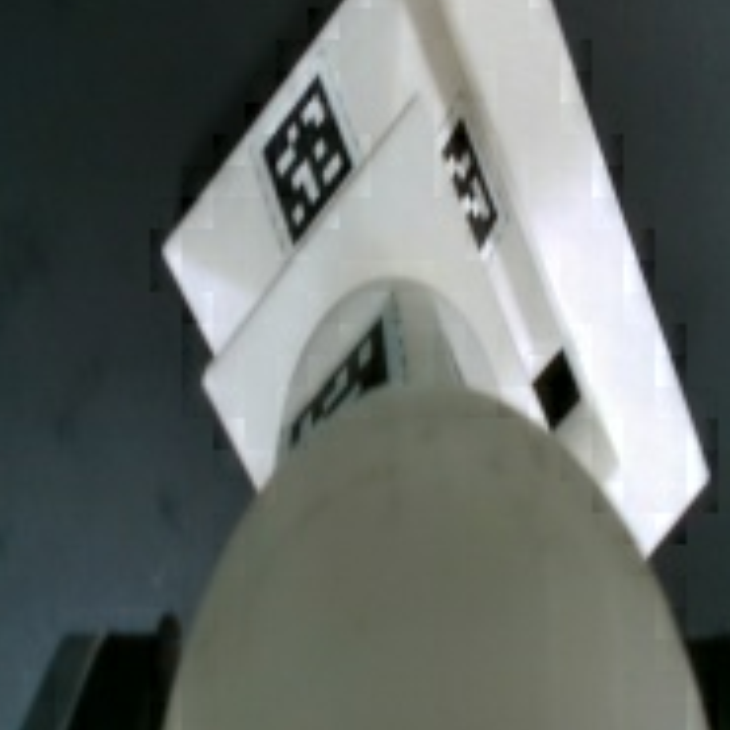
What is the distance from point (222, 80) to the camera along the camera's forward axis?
0.578 feet

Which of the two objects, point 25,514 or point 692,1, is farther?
point 25,514

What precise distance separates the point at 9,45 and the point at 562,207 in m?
0.150

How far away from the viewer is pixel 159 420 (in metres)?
0.195

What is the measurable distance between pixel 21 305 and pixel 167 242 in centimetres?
4.9

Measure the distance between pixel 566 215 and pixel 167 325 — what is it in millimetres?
116

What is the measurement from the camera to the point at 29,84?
0.571ft

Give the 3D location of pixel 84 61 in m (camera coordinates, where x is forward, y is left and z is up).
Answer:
(0.174, 0.077, 0.047)

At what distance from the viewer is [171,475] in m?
0.198

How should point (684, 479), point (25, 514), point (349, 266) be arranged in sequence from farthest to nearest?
1. point (25, 514)
2. point (684, 479)
3. point (349, 266)

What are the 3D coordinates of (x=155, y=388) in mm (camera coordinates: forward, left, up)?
(193, 64, -4)

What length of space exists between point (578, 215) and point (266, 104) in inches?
3.44

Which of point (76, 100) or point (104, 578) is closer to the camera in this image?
point (76, 100)

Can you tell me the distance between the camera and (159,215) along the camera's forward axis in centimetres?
18.3

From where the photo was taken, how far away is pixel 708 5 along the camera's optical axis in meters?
0.178

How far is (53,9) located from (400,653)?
158 mm

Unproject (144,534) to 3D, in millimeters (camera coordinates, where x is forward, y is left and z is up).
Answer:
(202, 71, -30)

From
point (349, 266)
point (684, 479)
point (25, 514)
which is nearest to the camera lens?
point (349, 266)

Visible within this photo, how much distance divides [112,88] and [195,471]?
2.70 inches

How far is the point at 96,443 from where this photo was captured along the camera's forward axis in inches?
7.68

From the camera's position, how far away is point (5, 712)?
0.212m

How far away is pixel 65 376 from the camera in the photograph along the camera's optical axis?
0.626ft

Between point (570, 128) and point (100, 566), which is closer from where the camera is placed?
point (570, 128)
